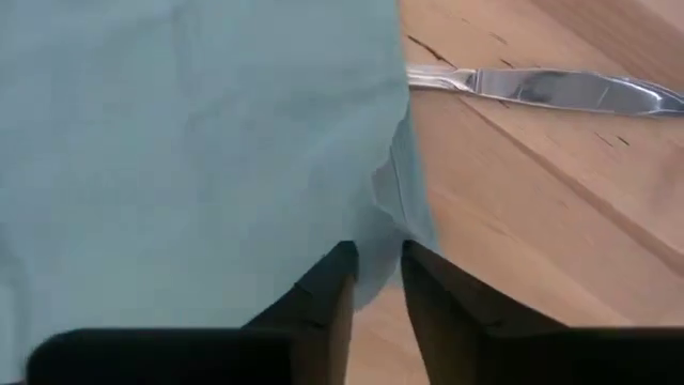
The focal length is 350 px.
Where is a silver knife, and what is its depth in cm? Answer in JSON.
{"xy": [552, 89], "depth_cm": 18.2}
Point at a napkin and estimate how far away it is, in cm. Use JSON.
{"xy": [207, 142], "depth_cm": 19.1}
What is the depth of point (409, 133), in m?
0.186
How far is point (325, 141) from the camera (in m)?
0.188
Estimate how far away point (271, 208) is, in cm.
19.3
